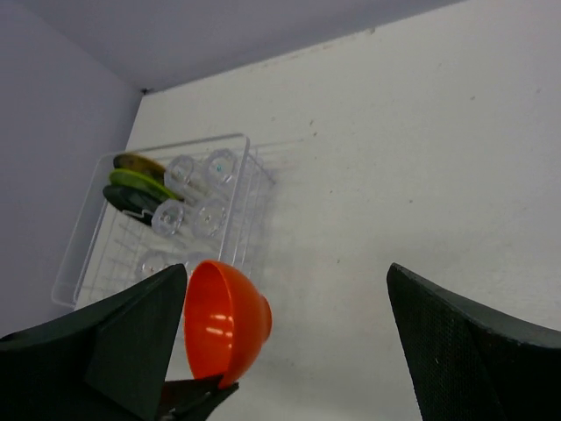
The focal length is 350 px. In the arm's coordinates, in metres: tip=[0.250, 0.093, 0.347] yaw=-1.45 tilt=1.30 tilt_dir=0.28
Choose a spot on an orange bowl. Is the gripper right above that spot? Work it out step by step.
Orange bowl: at (234, 324)
Spot straight below the gripper: (427, 320)
Error right in the image ≈ -0.102 m
Error up in the image ≈ -0.017 m
Image right, in the arm's axes = (cos(yaw), sin(yaw)) = (cos(-1.45), sin(-1.45)) = (0.121, -0.993)
Image up, in the arm's axes = (-sin(yaw), cos(yaw)) = (0.993, 0.121)
Move = error right × image right + error up × image up = -0.102 × (0.121, -0.993) + (-0.017) × (0.993, 0.121) = (-0.029, 0.099) m
Goal = tip + move = (0.250, 0.093) + (-0.029, 0.099) = (0.221, 0.192) m
Length of the move = √((-0.029)² + 0.099²) = 0.103 m
Lined up (within 0.02 m)? 0.103 ≥ 0.02, so no
